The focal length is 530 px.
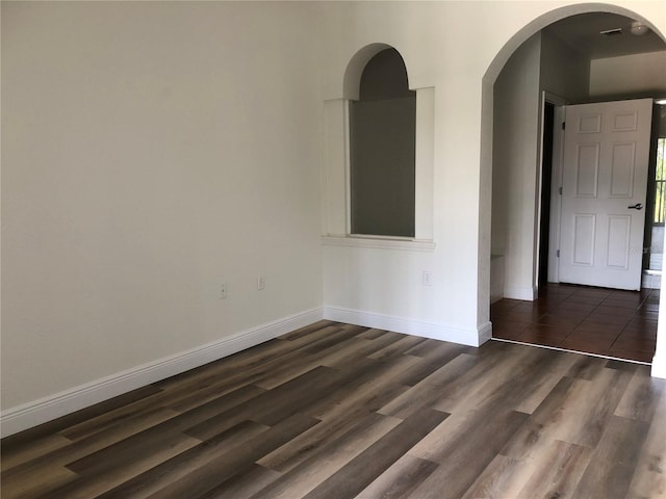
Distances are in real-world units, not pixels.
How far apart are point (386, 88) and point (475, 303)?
253cm

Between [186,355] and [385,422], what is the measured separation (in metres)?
1.51

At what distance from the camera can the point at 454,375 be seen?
11.4ft

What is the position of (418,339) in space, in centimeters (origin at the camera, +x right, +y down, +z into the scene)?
(70, 73, 427)

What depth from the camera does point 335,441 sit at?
8.71ft

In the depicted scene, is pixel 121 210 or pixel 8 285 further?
pixel 121 210

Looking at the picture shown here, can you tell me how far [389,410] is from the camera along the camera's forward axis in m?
3.00

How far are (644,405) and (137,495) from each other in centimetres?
270

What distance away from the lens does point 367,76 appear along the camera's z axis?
17.4 ft

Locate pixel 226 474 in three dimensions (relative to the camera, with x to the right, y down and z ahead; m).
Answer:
(-0.48, 1.01, 2.37)

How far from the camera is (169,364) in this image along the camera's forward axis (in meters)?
3.50

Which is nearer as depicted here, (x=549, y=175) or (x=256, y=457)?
(x=256, y=457)

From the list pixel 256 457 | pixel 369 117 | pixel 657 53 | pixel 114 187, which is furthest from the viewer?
pixel 657 53

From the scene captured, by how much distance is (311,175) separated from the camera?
15.1ft

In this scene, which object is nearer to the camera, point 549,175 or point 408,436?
point 408,436

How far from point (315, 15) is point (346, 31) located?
1.08 feet

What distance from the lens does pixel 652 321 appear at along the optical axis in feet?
15.2

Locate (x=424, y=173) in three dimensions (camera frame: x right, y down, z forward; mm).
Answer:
(736, -618, 4262)

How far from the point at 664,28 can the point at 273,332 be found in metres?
3.40

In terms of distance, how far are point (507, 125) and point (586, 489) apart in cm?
413

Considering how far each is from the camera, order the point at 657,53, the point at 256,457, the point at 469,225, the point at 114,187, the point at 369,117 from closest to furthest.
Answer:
1. the point at 256,457
2. the point at 114,187
3. the point at 469,225
4. the point at 369,117
5. the point at 657,53

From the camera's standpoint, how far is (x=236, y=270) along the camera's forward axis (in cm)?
395

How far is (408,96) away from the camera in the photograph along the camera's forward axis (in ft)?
17.3
